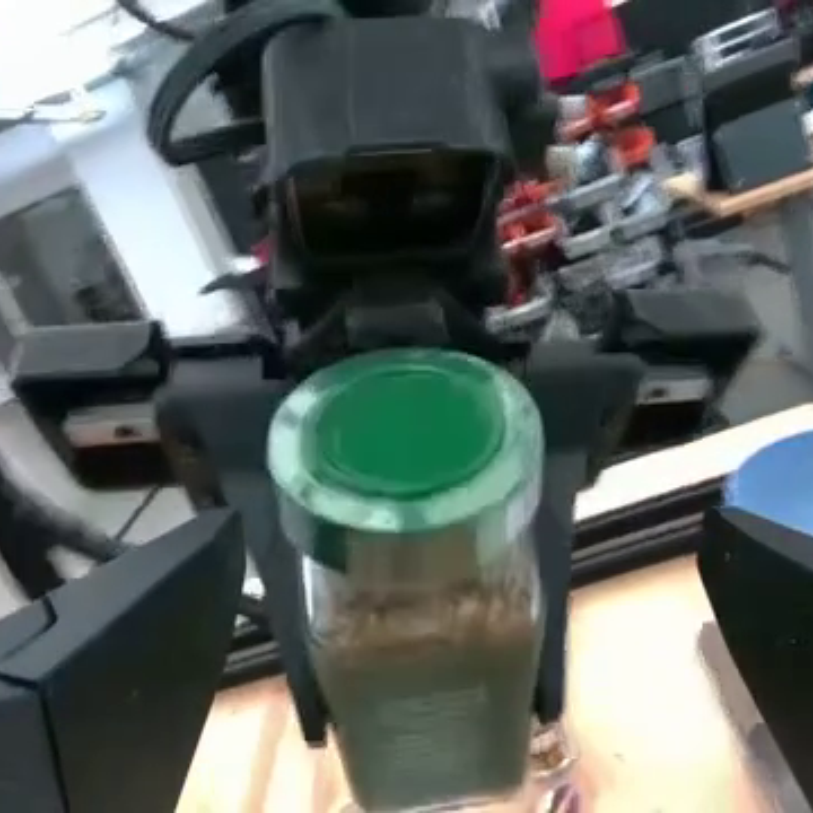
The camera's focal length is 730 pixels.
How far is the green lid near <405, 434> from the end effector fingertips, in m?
0.020 meters
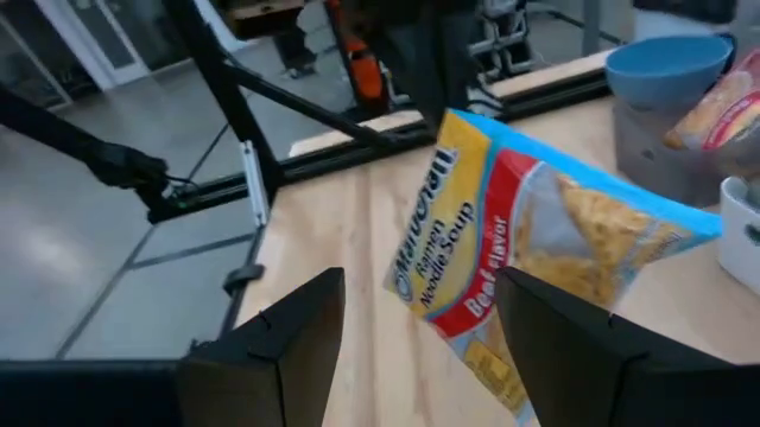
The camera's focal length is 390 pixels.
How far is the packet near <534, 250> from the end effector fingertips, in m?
0.065 meters
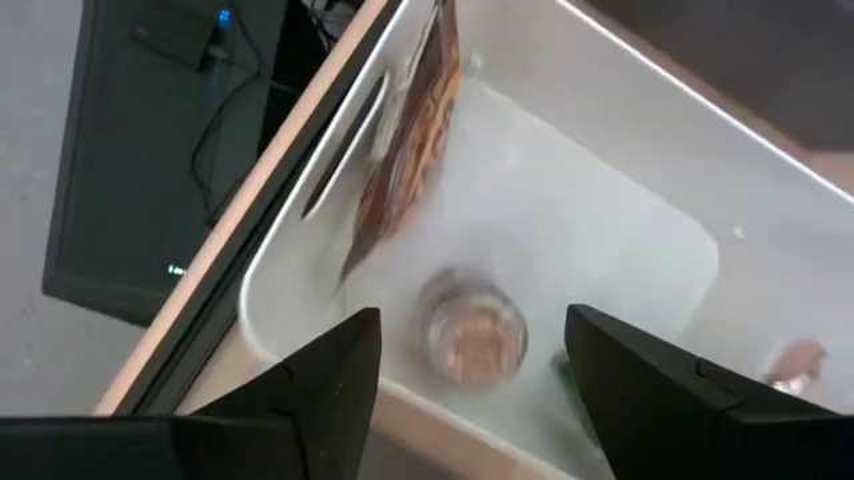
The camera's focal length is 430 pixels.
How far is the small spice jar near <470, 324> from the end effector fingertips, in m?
0.041 meters
